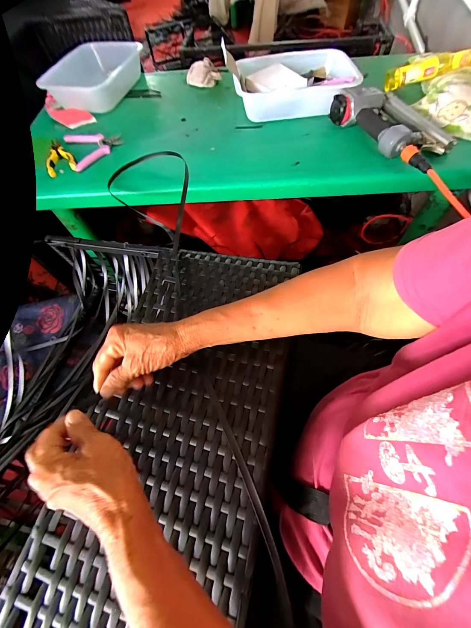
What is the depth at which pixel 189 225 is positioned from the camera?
3.178ft

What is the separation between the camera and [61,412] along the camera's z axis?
509 millimetres

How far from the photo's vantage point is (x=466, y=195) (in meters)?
0.653

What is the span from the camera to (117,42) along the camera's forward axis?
0.765m

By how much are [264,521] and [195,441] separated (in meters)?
0.108

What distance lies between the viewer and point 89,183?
1.916ft

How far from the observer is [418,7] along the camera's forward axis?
113.7 cm

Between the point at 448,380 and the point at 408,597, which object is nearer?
the point at 408,597

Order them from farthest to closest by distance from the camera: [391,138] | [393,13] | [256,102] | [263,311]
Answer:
[393,13]
[256,102]
[391,138]
[263,311]

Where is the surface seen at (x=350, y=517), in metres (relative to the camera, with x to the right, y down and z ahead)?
(0.091, 0.162, 0.204)

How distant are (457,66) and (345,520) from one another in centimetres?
102.6

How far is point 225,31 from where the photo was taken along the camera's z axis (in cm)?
186.7

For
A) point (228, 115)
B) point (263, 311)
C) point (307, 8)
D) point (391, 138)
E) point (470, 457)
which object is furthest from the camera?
point (307, 8)

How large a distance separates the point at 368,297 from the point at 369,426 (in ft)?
0.420

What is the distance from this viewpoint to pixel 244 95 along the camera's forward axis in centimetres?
58.5

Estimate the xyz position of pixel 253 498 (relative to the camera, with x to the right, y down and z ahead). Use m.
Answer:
(0.019, 0.196, 0.273)

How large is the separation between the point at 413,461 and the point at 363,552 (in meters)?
0.076

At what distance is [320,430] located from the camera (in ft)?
1.072

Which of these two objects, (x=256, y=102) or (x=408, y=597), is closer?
(x=408, y=597)

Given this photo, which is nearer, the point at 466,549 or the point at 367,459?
the point at 466,549

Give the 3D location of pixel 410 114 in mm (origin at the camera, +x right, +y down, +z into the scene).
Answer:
(396, -451, 581)

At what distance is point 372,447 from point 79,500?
9.30 inches

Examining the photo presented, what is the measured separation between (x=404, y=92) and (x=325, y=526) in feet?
3.075
